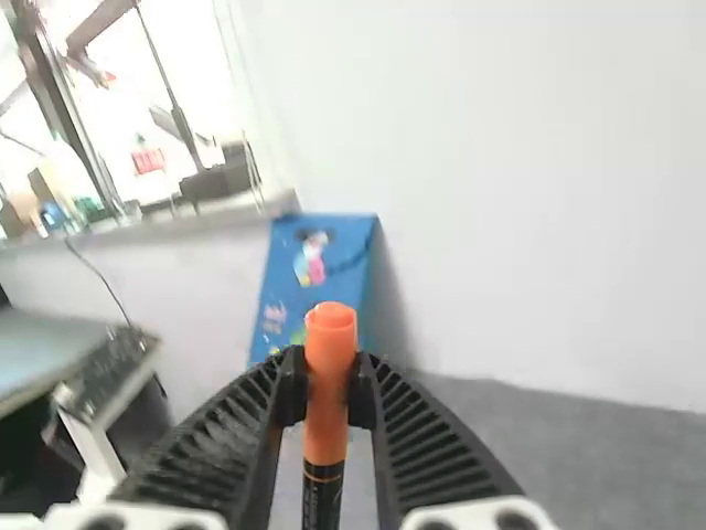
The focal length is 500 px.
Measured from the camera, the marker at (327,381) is 4.9 in away.
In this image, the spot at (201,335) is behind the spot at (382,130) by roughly 19.0 in.
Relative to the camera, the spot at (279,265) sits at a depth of 28.0 in.
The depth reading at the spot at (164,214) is 36.3 in.
